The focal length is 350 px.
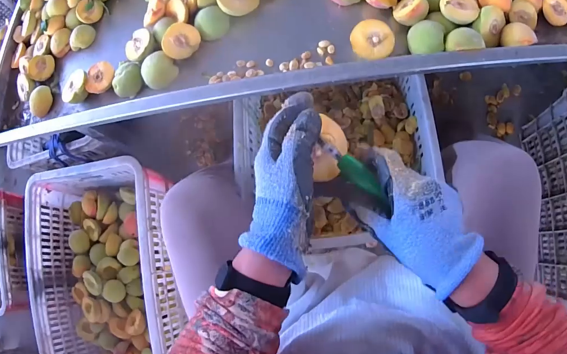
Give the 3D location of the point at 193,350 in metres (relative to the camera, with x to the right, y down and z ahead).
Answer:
(-0.076, 0.152, 0.263)

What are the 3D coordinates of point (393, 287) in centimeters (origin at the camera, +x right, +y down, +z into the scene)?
(15.6, 16.2, 45.9)

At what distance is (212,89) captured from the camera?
0.456 meters

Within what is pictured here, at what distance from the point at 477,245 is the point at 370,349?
151 mm

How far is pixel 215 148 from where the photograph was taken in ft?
2.965

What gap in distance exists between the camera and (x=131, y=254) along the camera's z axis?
0.729 m

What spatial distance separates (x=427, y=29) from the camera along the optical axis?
16.05 inches

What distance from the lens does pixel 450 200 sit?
0.278m

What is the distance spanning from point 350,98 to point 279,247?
53.3 centimetres

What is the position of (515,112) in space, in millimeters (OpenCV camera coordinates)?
(649, -163, 789)

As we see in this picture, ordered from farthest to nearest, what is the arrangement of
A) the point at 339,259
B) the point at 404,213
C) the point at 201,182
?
the point at 339,259 > the point at 201,182 > the point at 404,213

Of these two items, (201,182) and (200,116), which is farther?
(200,116)

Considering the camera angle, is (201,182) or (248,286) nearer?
(248,286)

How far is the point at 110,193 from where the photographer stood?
2.468ft

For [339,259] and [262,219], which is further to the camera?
[339,259]

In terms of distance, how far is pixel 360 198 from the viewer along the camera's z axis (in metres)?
0.302

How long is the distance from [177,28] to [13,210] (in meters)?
0.705

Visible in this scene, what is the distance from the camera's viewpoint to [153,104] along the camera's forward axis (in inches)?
18.11

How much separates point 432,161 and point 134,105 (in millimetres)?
487

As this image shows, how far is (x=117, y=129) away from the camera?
3.119 feet

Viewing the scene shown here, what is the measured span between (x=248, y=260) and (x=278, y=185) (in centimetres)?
6.9

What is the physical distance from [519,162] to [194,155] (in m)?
0.768

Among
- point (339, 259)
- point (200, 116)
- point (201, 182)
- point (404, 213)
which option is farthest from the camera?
point (200, 116)
